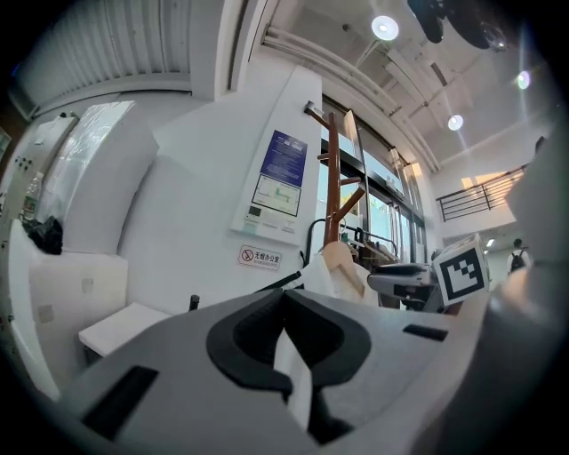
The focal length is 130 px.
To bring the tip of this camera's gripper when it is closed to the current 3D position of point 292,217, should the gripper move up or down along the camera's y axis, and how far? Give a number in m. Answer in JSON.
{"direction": "up", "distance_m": 0.107}

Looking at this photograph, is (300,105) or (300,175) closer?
(300,175)

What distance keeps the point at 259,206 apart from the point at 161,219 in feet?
1.83

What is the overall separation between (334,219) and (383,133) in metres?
4.58

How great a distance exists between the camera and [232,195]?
75.2 centimetres

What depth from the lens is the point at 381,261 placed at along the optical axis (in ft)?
2.82

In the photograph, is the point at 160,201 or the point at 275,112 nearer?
the point at 160,201

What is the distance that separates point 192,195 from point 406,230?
3.58m

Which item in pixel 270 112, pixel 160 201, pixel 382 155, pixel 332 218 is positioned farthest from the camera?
pixel 382 155

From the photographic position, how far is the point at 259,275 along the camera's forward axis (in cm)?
73.1

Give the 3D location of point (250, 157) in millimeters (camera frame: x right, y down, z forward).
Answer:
(-227, -462, 838)

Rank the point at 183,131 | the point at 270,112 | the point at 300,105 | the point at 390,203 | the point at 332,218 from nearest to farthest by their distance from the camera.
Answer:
the point at 332,218 → the point at 183,131 → the point at 270,112 → the point at 300,105 → the point at 390,203

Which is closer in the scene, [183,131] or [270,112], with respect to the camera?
[183,131]

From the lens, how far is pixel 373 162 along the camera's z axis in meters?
2.36

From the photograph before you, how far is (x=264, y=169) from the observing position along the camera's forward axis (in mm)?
840

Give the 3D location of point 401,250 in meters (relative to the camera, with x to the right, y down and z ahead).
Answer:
(2.063, 0.431, 1.886)

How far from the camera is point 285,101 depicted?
1108 mm

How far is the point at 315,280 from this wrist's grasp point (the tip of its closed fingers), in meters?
0.10

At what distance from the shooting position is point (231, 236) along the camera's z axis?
711 millimetres

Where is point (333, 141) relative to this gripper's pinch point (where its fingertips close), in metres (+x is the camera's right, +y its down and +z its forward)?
(0.146, -0.312, 0.249)

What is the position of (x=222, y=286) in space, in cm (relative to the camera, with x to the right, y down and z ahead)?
(-32.6, 32.7, 64.4)

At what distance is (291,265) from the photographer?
31.72 inches

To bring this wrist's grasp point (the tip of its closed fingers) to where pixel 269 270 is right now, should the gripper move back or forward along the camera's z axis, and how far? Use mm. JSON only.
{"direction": "forward", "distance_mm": 651}

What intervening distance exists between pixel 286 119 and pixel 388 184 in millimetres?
2123

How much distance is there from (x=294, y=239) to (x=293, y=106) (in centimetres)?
138.4

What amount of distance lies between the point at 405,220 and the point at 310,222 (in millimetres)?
2895

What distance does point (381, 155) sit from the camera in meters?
2.77
